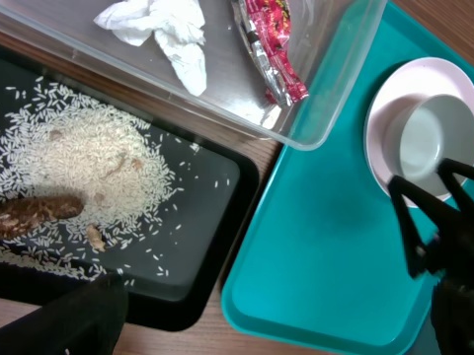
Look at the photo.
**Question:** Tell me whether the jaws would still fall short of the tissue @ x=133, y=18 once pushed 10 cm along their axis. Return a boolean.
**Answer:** True

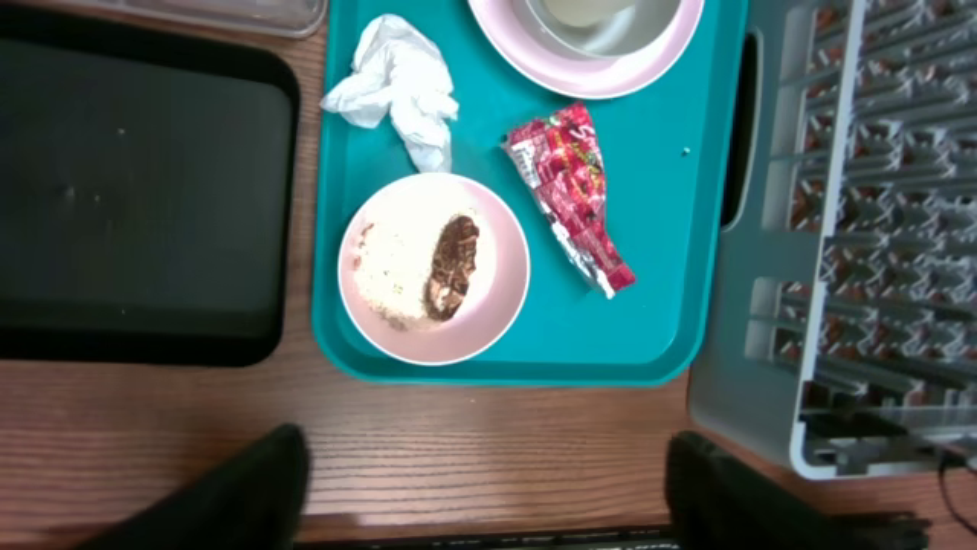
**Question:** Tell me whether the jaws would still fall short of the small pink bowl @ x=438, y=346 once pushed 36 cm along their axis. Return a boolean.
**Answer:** False

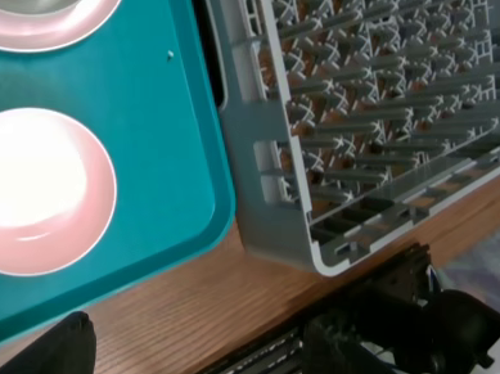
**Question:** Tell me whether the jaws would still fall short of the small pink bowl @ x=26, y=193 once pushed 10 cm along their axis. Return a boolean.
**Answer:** True

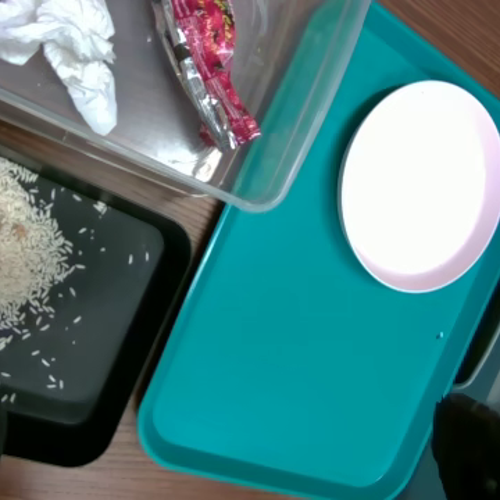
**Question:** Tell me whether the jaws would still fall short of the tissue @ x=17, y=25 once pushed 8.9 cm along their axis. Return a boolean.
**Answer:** True

